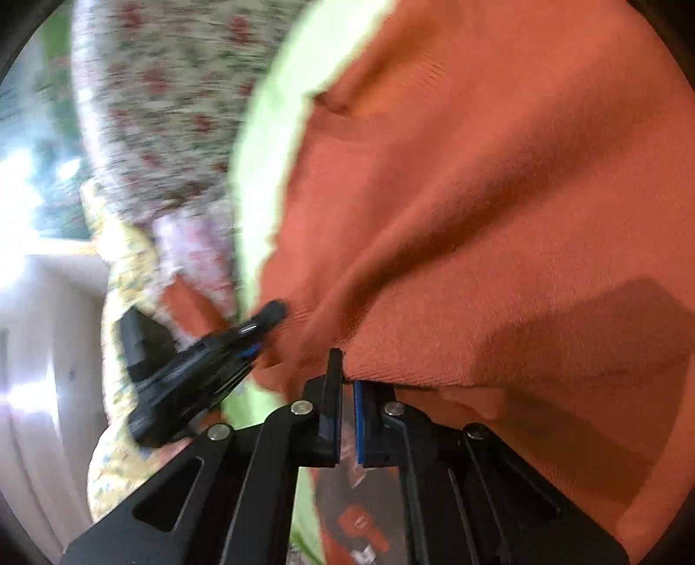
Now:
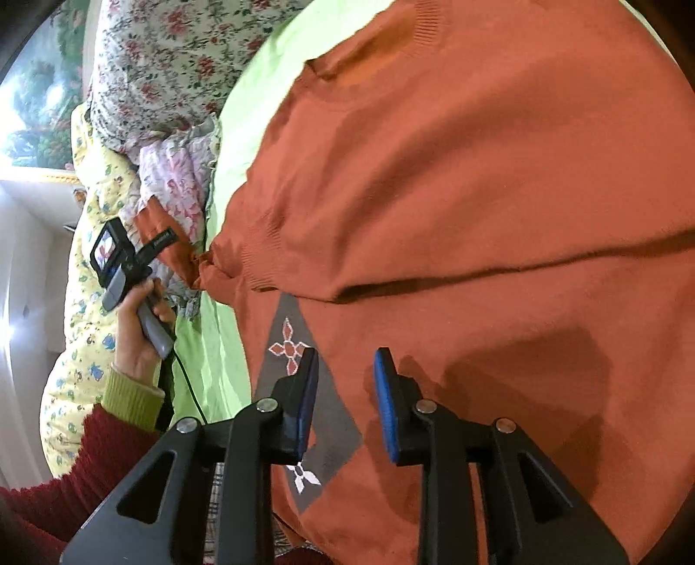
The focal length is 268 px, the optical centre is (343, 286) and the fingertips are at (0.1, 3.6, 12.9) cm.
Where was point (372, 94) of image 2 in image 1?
[407, 123]
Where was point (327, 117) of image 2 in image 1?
[354, 160]
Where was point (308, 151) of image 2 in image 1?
[341, 207]
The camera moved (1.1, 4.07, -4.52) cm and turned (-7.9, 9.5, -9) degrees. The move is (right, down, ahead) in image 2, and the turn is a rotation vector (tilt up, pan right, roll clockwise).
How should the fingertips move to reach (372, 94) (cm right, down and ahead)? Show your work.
Match in image 1: (407, 123)
Lens distortion: too large to triangulate
Depth by eye ~ 17.4 cm
Right of the camera ~ 2.3 cm
Down from the camera ~ -15.4 cm
From the fingertips = (right, down, depth) - fingertips = (2.3, -15.4, 17.4) - (0.1, 3.6, 12.9) = (2.2, -19.0, 4.5) cm
Between the fingers? no
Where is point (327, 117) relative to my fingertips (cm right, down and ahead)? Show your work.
Match in image 1: (354, 160)
Lens distortion: too large to triangulate
Depth by eye ~ 21.2 cm
Right of the camera ~ -1.5 cm
Down from the camera ~ -15.7 cm
From the fingertips = (right, down, depth) - fingertips = (-1.5, -15.7, 21.2) - (0.1, 3.6, 12.9) = (-1.6, -19.3, 8.3) cm
Between the fingers? no
